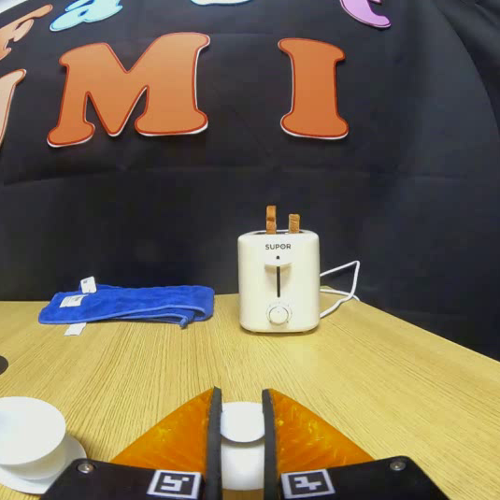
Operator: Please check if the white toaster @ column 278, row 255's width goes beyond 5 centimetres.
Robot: Yes
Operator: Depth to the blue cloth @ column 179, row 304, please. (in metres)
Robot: I'd say 0.552 metres.
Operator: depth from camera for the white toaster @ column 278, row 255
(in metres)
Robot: About 0.421 metres from the camera.
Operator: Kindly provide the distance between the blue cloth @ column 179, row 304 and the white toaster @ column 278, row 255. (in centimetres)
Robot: Roughly 23.5 centimetres.
